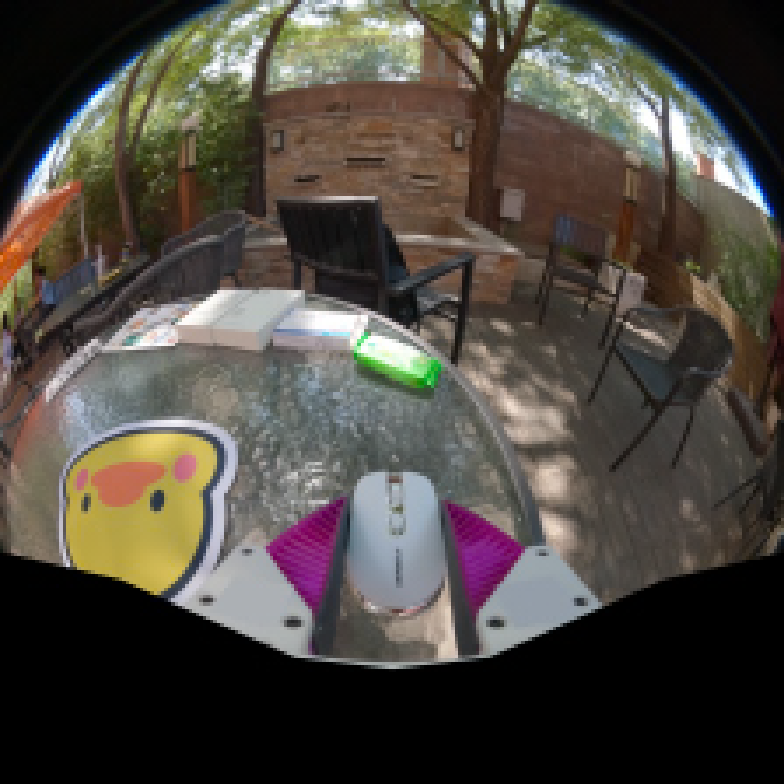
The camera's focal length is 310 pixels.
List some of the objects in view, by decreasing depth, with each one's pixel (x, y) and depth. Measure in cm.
white box: [512, 201]; 326.5 cm
white box: [631, 295]; 234.3 cm
black patio chair: [579, 250]; 193.8 cm
black patio chair: [225, 222]; 173.4 cm
black patio chair: [348, 246]; 77.5 cm
black patio chair: [190, 271]; 65.9 cm
white box: [306, 330]; 34.3 cm
white box: [197, 330]; 33.6 cm
white box: [250, 327]; 33.0 cm
green plastic package: [390, 358]; 30.5 cm

